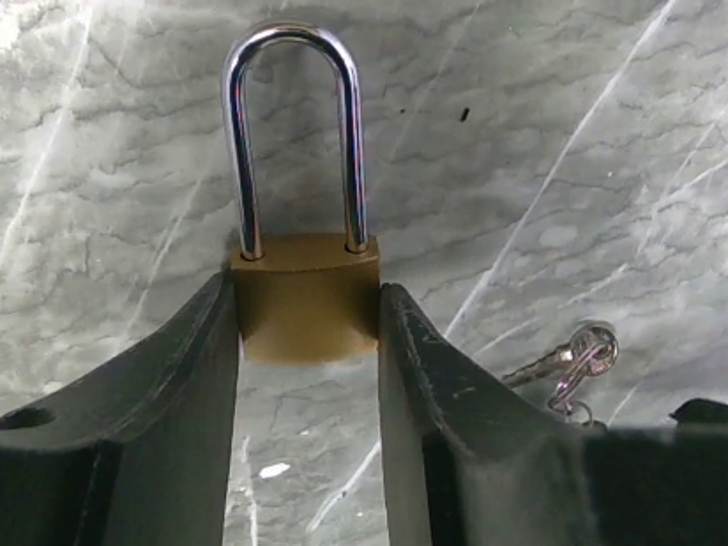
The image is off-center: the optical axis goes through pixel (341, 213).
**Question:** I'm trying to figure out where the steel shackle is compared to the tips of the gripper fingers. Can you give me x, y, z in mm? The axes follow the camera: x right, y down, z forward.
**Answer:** (-5, -50, -26)

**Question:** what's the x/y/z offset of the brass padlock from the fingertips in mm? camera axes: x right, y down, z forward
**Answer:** (-1, -3, -12)

